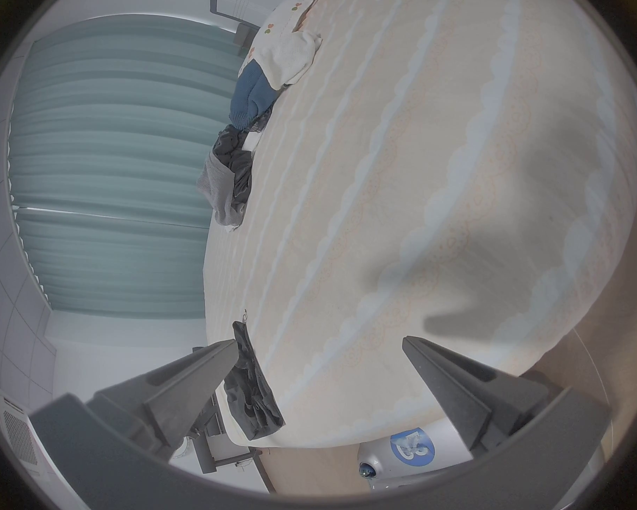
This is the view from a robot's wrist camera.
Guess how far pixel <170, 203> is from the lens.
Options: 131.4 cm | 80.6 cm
131.4 cm

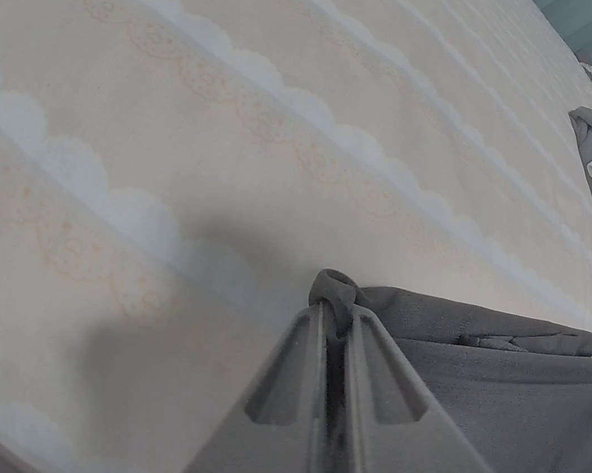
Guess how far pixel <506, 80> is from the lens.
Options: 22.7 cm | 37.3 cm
22.7 cm

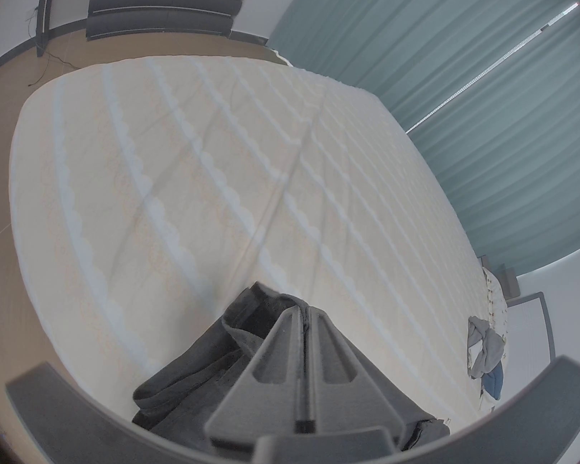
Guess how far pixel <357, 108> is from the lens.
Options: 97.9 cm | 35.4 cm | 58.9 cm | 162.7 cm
58.9 cm

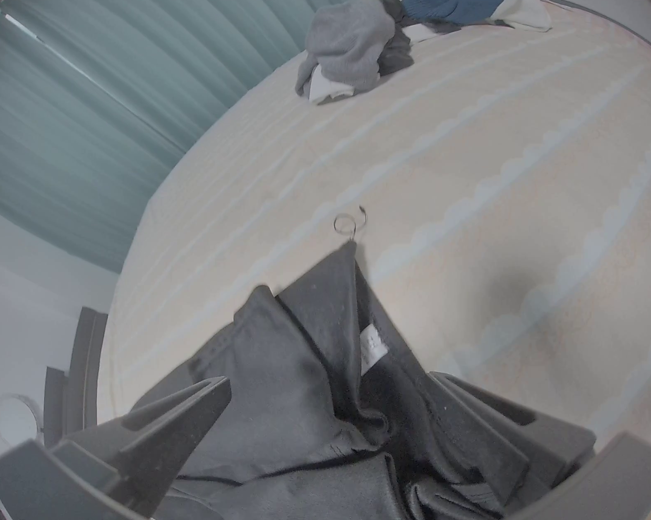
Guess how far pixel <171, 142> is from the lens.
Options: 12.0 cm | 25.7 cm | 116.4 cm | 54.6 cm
116.4 cm

